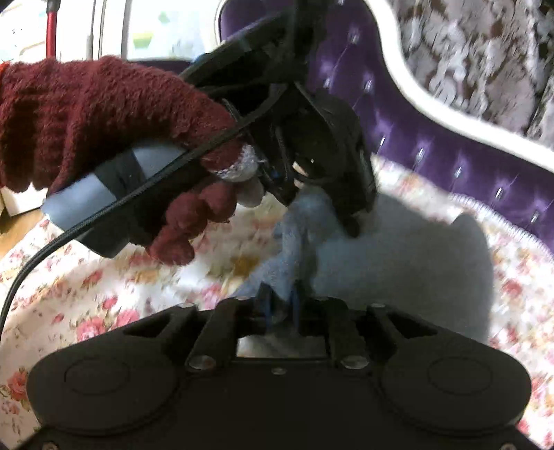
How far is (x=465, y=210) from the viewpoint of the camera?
0.361 meters

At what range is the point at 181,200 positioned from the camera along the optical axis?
119 millimetres

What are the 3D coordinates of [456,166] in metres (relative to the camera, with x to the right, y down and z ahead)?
(0.365, -0.126, 0.432)

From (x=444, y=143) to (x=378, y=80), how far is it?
20.3 centimetres

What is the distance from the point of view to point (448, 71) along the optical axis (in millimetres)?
395

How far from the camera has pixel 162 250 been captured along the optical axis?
123 mm

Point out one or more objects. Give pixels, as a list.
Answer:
- cloth [398, 256]

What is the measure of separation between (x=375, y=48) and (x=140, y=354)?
65.7 centimetres

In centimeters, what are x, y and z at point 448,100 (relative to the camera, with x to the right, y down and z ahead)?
(37.7, -28.5, 43.5)

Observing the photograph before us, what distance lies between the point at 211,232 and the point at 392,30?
1.989ft

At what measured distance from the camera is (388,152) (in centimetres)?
51.9

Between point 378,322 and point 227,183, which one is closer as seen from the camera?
point 378,322

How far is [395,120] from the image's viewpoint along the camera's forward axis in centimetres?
49.0

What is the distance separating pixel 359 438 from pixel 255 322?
63mm

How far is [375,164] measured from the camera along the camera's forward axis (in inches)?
17.12

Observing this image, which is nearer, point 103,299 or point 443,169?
point 103,299

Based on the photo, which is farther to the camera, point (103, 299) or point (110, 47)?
point (110, 47)

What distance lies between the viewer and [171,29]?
0.525m
